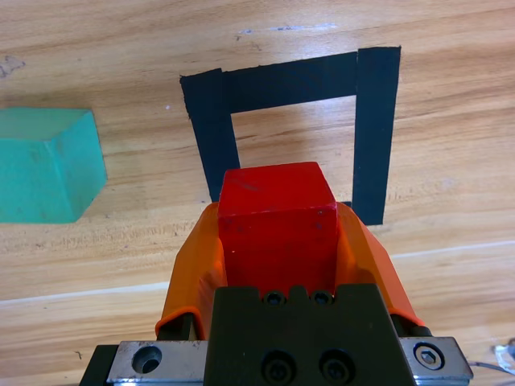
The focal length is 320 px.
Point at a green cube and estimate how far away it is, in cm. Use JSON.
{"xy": [52, 168], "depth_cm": 12.5}
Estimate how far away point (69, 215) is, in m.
0.137
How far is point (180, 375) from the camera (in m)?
0.071
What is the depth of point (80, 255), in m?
0.201
